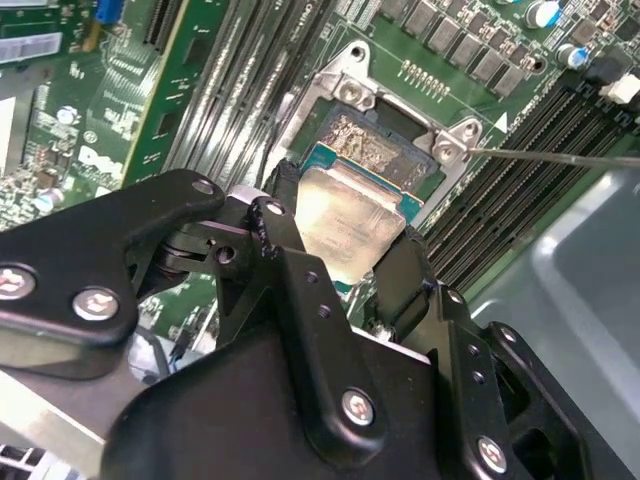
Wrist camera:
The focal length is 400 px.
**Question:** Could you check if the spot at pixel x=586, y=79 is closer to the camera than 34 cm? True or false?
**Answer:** true

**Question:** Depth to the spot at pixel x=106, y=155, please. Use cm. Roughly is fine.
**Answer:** roughly 18 cm

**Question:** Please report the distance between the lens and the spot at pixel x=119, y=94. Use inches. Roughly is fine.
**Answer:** roughly 6 in

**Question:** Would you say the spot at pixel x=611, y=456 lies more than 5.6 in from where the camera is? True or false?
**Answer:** false

